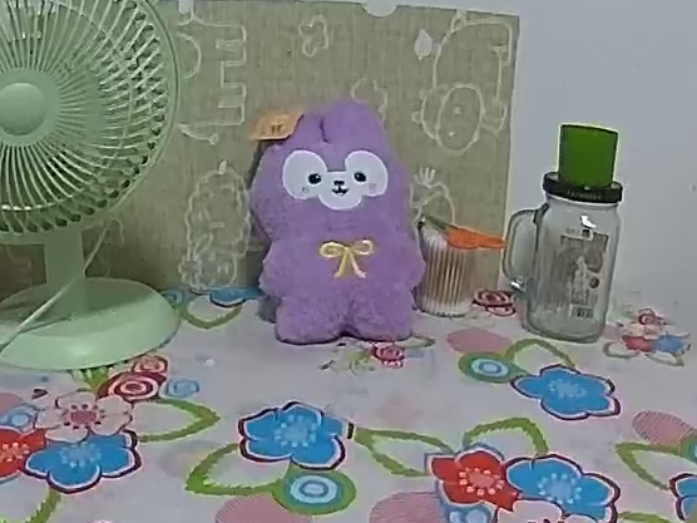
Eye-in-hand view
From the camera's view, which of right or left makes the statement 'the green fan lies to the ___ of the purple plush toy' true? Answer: left
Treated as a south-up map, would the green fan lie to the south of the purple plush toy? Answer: yes
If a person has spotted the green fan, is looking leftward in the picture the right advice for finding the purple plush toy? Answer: no
